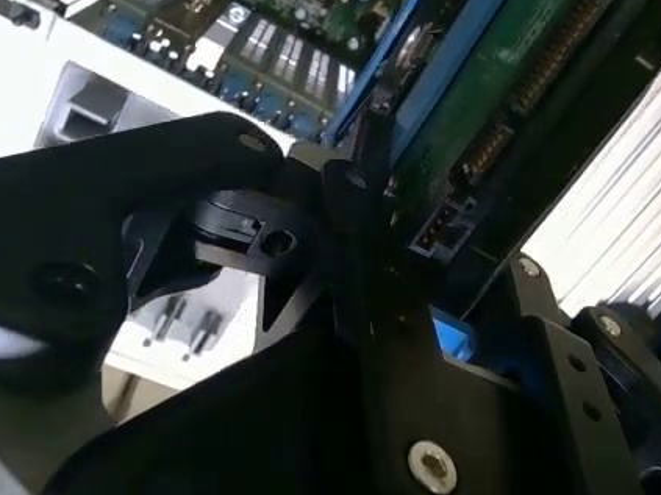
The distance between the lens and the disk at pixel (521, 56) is 9.9cm.
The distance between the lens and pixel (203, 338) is 57.8cm.
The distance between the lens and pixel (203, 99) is 29.7cm.
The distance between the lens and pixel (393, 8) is 40.3cm.
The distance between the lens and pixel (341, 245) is 9.3cm.
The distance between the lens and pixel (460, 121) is 11.1cm.
